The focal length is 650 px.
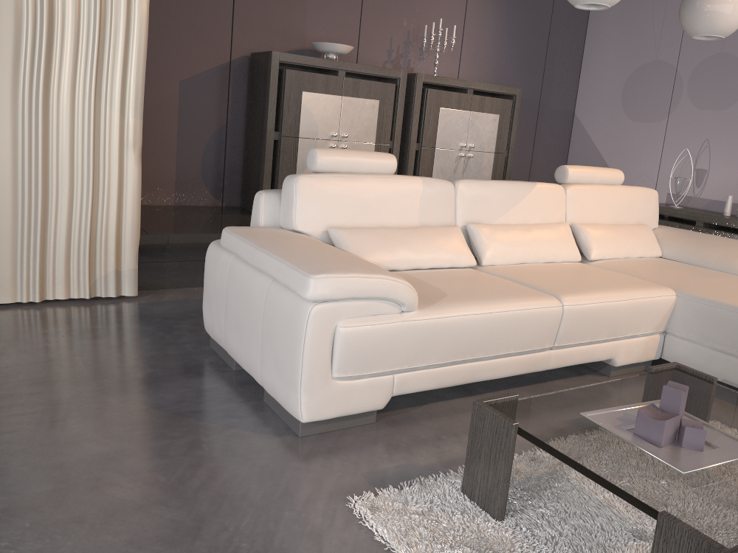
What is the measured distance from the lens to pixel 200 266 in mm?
3593

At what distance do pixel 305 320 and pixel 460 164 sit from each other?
348 centimetres

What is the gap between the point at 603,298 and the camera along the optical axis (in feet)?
8.58

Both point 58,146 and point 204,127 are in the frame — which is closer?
point 58,146

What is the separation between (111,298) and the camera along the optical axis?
10.7 ft

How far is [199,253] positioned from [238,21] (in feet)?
5.85

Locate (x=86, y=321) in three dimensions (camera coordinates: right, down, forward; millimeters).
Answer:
(-1250, 197, 2902)

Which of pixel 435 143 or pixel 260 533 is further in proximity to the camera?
pixel 435 143

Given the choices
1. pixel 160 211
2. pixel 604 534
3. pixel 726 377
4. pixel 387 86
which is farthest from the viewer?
pixel 387 86

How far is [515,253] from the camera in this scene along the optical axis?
3.01 metres

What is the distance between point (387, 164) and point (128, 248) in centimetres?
137

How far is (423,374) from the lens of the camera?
223 centimetres

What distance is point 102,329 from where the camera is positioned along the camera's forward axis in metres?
2.82

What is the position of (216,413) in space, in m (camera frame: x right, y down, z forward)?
(-0.50, 0.45, 2.16)

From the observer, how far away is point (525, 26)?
568 centimetres

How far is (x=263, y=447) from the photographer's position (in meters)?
1.97

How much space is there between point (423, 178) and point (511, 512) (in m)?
1.56

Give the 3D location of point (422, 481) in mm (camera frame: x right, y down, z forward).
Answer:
(148, 569, 1849)

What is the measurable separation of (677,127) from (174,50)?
4019 mm

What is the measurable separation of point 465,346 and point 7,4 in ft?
7.72

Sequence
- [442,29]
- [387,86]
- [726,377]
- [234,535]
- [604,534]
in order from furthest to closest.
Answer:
1. [442,29]
2. [387,86]
3. [726,377]
4. [604,534]
5. [234,535]

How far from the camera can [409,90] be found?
15.9ft

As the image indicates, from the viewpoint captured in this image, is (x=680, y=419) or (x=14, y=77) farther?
(x=14, y=77)
